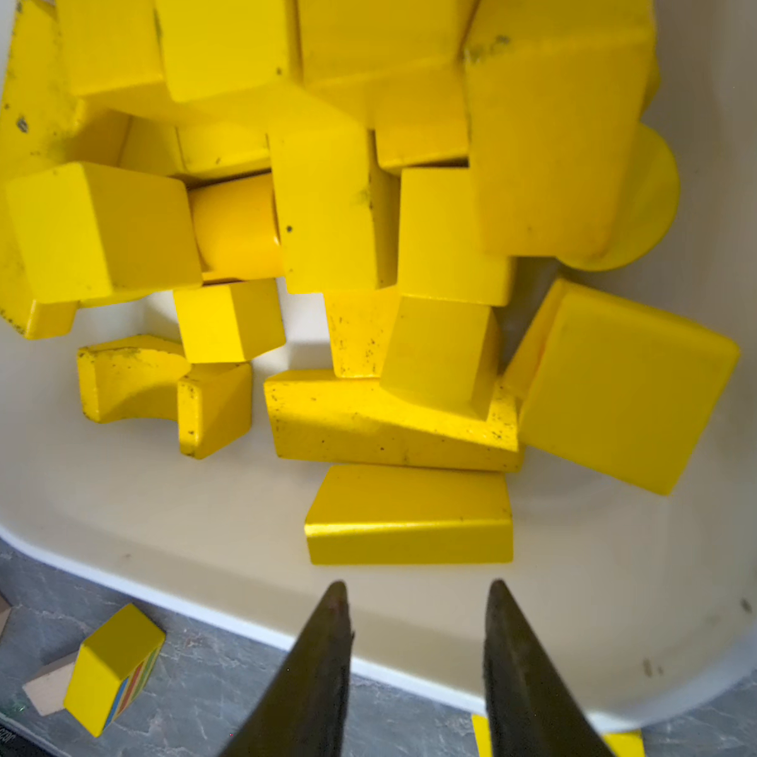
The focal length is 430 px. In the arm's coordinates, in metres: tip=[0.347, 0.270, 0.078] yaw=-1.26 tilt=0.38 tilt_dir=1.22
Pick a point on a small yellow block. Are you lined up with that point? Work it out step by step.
Small yellow block: at (386, 516)
Where the gripper would land: (443, 536)
Offset right in the image ≈ -0.017 m
Offset up in the image ≈ 0.002 m
Image right, in the arm's axes = (cos(yaw), sin(yaw)) = (cos(-1.26), sin(-1.26)) = (0.306, -0.952)
Image up, in the arm's axes = (-sin(yaw), cos(yaw)) = (0.952, 0.306)
Move = offset right × image right + offset up × image up = -0.017 × (0.306, -0.952) + 0.002 × (0.952, 0.306) = (-0.003, 0.017) m
Goal = tip + move = (0.347, 0.270) + (-0.003, 0.017) = (0.344, 0.287) m
Length of the move = √((-0.003)² + 0.017²) = 0.017 m
Lined up (within 0.02 m)? 0.017 < 0.02, so yes
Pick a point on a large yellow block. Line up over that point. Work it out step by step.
Large yellow block: at (634, 371)
Where the gripper would land: (443, 536)
Offset right in the image ≈ 0.039 m
Offset up in the image ≈ 0.054 m
Image right, in the arm's axes = (cos(yaw), sin(yaw)) = (cos(-1.26), sin(-1.26)) = (0.306, -0.952)
Image up, in the arm's axes = (-sin(yaw), cos(yaw)) = (0.952, 0.306)
Move = offset right × image right + offset up × image up = 0.039 × (0.306, -0.952) + 0.054 × (0.952, 0.306) = (0.063, -0.021) m
Goal = tip + move = (0.347, 0.270) + (0.063, -0.021) = (0.410, 0.249) m
Length of the move = √(0.063² + (-0.021)²) = 0.066 m
Already lined up (within 0.02 m)? 0.066 ≥ 0.02, so no
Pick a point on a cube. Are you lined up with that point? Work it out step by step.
Cube: at (117, 655)
Where the gripper would land: (443, 536)
Offset right in the image ≈ -0.177 m
Offset up in the image ≈ -0.115 m
Image right, in the arm's axes = (cos(yaw), sin(yaw)) = (cos(-1.26), sin(-1.26)) = (0.306, -0.952)
Image up, in the arm's axes = (-sin(yaw), cos(yaw)) = (0.952, 0.306)
Move = offset right × image right + offset up × image up = -0.177 × (0.306, -0.952) + (-0.115) × (0.952, 0.306) = (-0.164, 0.133) m
Goal = tip + move = (0.347, 0.270) + (-0.164, 0.133) = (0.183, 0.403) m
Length of the move = √((-0.164)² + 0.133²) = 0.211 m
Lined up (within 0.02 m)? 0.211 ≥ 0.02, so no
